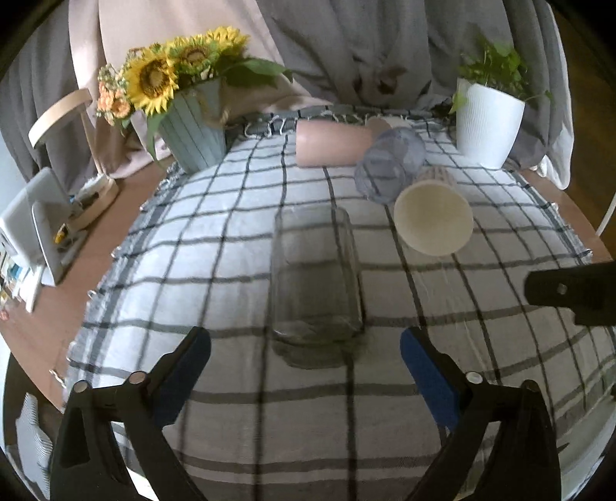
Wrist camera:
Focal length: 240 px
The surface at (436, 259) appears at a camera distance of 0.199 m.
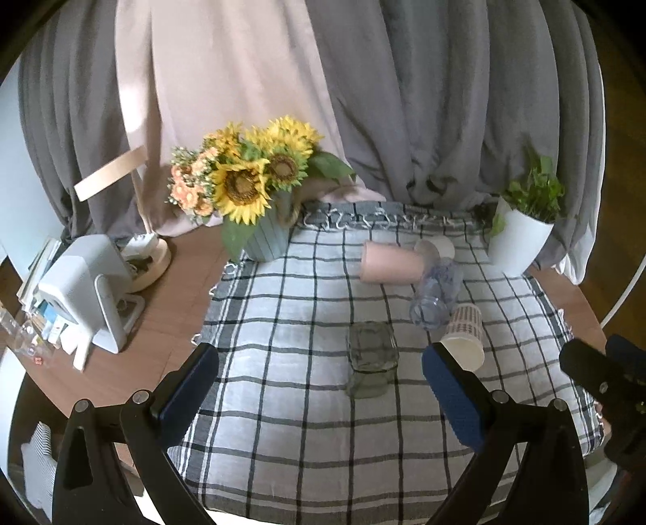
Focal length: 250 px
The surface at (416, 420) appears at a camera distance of 0.261 m.
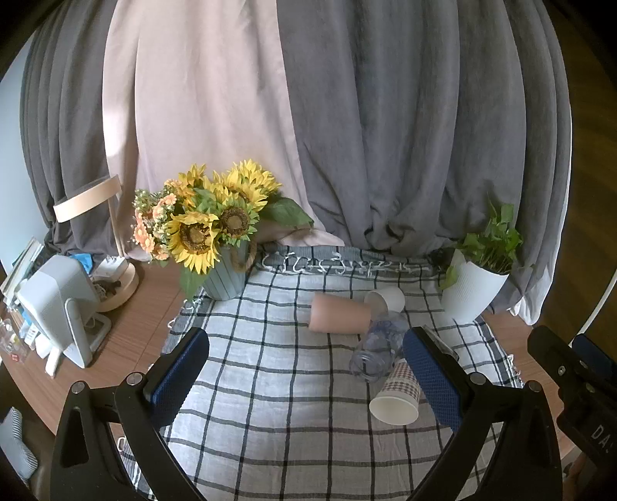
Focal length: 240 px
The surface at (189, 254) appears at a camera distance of 0.331 m.
